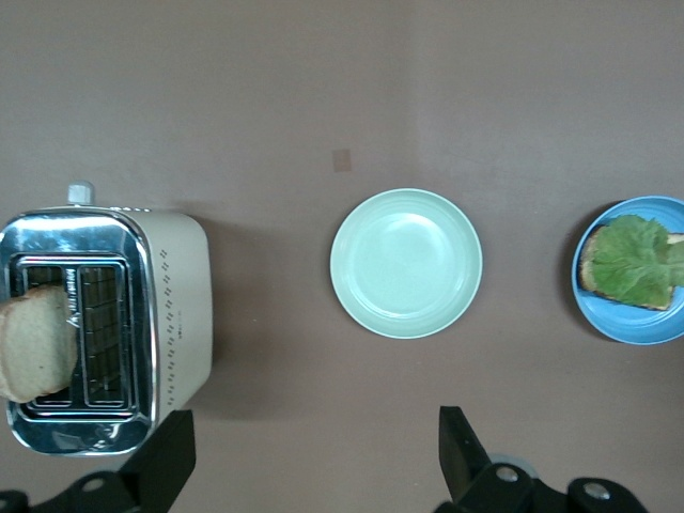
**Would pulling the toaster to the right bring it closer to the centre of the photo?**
Yes

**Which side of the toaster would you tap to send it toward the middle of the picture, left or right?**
Left

